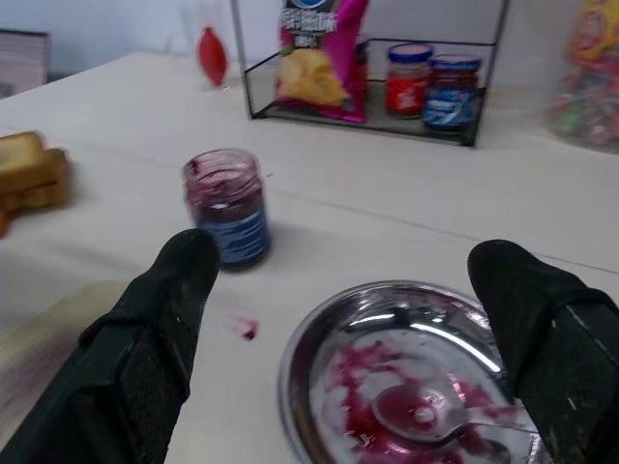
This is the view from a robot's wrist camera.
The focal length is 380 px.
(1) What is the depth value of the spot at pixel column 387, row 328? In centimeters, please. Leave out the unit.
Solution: 24.3
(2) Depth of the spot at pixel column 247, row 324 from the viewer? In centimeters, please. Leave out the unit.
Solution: 25.8
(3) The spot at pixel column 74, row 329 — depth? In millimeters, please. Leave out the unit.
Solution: 246
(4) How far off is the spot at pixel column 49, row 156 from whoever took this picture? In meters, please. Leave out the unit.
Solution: 0.383
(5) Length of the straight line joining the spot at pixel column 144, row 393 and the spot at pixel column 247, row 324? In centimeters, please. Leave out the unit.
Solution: 19.8
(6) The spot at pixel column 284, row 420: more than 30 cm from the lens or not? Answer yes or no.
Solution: No
